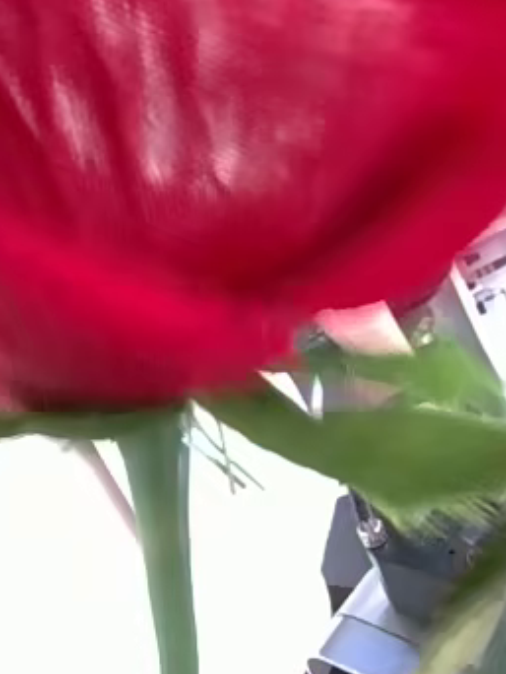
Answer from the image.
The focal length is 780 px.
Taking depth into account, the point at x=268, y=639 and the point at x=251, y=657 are 5.6 centimetres apart.
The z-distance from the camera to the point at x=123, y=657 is 55.9 centimetres.
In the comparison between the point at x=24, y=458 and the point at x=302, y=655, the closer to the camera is the point at x=24, y=458.
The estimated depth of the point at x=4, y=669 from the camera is 44.7 centimetres.
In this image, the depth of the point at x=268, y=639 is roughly 79.2 centimetres.
